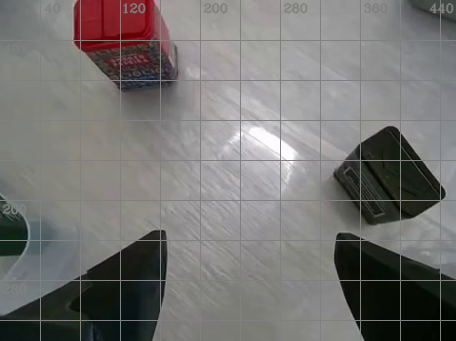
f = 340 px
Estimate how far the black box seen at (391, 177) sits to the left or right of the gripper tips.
Right 0.097 m
